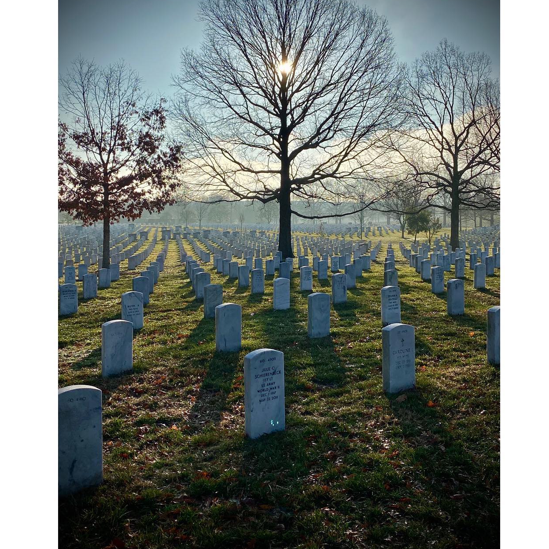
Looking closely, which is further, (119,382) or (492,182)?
(492,182)

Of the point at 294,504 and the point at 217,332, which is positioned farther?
the point at 217,332

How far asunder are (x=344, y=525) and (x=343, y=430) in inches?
52.6

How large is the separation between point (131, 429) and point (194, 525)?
66.3 inches

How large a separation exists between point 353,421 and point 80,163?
15869 millimetres

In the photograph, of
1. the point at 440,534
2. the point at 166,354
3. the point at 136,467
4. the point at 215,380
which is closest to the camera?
the point at 440,534

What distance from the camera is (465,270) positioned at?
623 inches

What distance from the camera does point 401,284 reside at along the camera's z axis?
13236 millimetres

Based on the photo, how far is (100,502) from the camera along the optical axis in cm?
309

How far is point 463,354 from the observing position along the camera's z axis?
250 inches

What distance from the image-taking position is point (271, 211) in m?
67.5

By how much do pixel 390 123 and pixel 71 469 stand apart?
56.2 feet

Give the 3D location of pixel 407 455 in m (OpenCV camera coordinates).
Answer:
(1.16, 1.58, 3.62)

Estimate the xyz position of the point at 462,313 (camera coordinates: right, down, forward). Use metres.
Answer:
(4.16, 0.86, 9.05)

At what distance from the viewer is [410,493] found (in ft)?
10.3

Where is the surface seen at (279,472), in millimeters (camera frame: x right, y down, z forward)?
(41, 1630, 3431)

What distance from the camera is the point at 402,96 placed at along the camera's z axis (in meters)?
17.6

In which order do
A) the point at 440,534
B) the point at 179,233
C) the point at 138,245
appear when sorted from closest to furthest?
the point at 440,534
the point at 138,245
the point at 179,233

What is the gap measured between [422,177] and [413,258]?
7482mm

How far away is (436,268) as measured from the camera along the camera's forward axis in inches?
465

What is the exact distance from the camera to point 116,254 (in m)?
19.4

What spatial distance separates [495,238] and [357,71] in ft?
59.6

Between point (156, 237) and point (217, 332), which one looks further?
point (156, 237)
